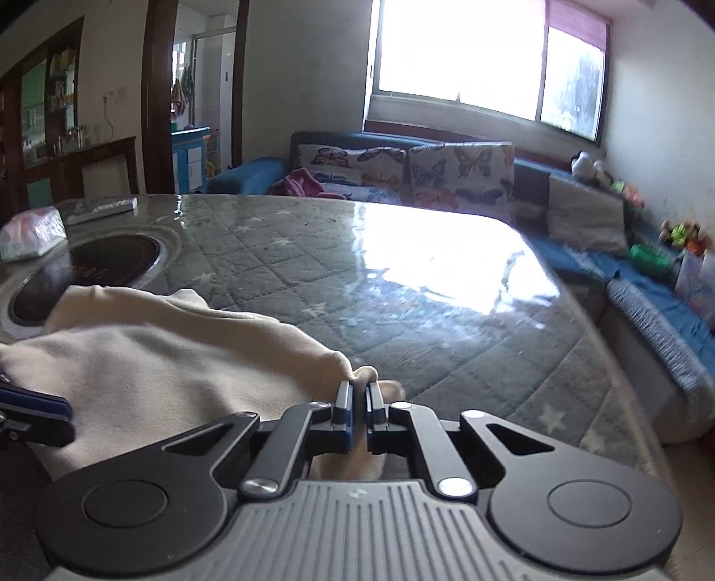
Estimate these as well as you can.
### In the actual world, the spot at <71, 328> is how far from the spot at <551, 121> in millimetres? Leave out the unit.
3173

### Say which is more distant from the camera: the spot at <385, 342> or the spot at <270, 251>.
spot at <270, 251>

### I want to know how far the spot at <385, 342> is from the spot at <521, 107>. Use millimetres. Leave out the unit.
2892

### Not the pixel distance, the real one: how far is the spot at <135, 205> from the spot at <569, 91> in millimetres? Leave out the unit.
3172

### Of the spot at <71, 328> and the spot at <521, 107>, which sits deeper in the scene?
spot at <521, 107>

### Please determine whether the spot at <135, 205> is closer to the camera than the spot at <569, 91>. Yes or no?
Yes.

